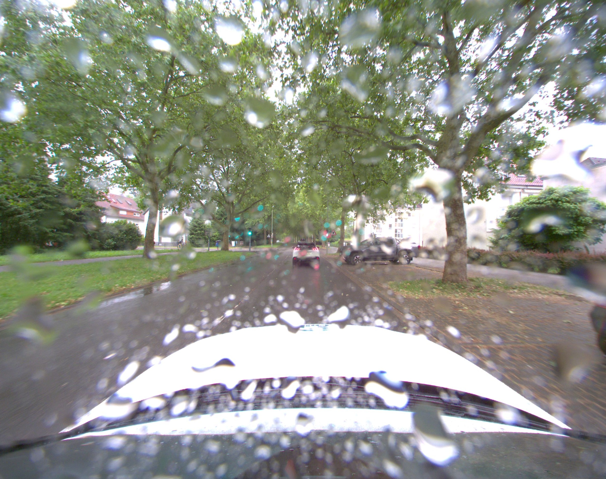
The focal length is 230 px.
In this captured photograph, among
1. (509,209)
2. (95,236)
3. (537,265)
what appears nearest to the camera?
(537,265)

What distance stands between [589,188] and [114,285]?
2533 centimetres

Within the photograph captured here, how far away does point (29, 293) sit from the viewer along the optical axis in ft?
18.3

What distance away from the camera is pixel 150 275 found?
9.08 meters

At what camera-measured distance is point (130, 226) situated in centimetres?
2976

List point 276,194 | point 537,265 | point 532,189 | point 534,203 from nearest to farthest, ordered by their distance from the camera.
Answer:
point 537,265, point 534,203, point 532,189, point 276,194

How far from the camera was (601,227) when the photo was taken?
1210 cm

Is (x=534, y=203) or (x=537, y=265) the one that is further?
(x=534, y=203)

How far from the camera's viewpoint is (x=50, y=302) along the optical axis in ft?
17.2

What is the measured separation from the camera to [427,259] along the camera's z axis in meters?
17.6

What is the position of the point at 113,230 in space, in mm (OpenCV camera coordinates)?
(-23768, -923, 27822)

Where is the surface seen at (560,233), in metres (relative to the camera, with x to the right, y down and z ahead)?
(12.93, -0.23, 11.58)

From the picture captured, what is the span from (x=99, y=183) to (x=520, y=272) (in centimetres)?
2638

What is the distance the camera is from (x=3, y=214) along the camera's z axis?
18252 millimetres

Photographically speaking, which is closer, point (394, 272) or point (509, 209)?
point (394, 272)

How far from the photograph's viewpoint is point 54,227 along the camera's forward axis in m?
22.3

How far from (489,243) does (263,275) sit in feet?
72.3

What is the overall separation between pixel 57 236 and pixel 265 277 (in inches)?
1007

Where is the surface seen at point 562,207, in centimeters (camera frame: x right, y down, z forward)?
(1301, -153, 1154)

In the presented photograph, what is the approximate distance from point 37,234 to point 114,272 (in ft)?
62.9

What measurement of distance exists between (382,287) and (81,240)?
31890 mm

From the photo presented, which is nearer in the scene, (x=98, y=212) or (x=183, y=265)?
(x=183, y=265)

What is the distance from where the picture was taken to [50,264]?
37.7 ft
